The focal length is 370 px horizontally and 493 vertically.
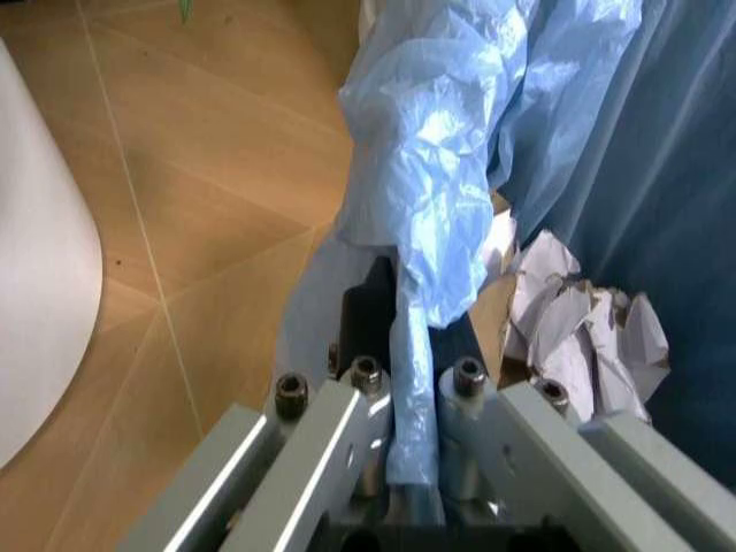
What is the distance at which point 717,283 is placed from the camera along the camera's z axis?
0.18m

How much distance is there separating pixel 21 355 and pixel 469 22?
37.5 cm

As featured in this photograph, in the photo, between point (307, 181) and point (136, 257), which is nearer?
point (136, 257)

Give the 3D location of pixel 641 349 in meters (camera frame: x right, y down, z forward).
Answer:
(0.147, 0.028, 0.196)

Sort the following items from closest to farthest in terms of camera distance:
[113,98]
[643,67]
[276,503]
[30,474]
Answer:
[276,503], [643,67], [30,474], [113,98]

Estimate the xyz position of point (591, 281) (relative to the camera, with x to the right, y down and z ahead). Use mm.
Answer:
(135, 2, 220)

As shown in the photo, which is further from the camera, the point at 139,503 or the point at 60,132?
the point at 60,132

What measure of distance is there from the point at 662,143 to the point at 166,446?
1.459 ft

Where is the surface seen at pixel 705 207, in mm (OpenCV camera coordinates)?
(163, -25, 176)

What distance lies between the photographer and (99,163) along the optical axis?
0.47 metres

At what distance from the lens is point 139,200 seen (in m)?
0.47

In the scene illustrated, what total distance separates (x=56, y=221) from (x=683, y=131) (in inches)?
17.41

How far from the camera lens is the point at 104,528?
348mm

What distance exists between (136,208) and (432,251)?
0.48m

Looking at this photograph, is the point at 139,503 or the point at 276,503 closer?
the point at 276,503

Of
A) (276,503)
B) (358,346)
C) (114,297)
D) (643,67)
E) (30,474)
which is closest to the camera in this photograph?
(276,503)

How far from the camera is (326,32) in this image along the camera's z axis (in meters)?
0.65

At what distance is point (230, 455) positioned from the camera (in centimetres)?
7.3

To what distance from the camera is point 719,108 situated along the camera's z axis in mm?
162

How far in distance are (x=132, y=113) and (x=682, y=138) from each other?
591mm

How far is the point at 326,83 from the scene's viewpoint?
1.991 ft

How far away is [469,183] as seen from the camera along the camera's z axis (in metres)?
0.11

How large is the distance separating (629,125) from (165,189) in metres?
0.49
